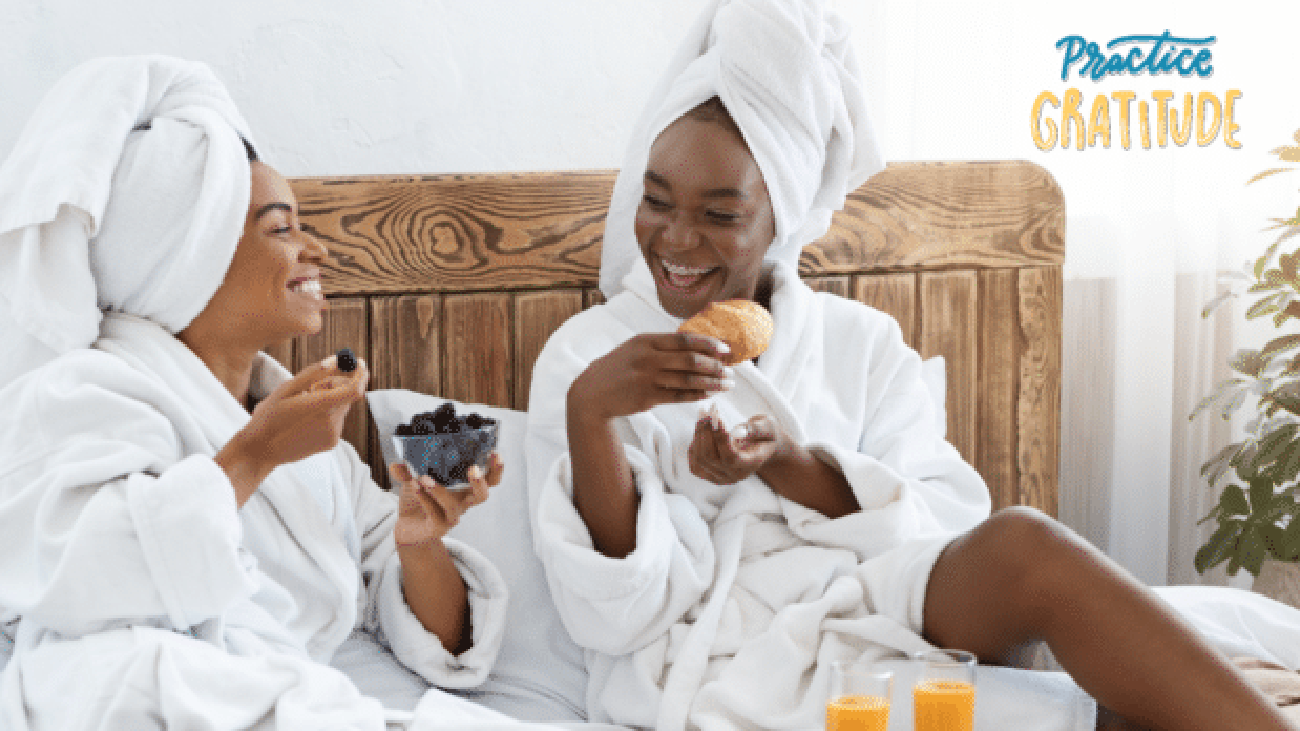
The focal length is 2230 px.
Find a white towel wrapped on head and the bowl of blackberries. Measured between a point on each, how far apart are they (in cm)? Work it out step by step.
White towel wrapped on head: at (108, 211), depth ≈ 237.1 cm
Bowl of blackberries: at (446, 444), depth ≈ 226.1 cm
Offset in the image plane ≈ 44.1 cm
Depth offset = 237.1 − 226.1 = 11.0 cm
Straight-line distance = √(offset in the image plane² + depth offset²) = √(44.1² + 11.0²) = 45.5 cm
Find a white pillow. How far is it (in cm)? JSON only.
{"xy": [509, 549], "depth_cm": 263.3}
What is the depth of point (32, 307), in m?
2.341
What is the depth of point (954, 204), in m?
3.066
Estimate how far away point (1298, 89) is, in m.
3.342
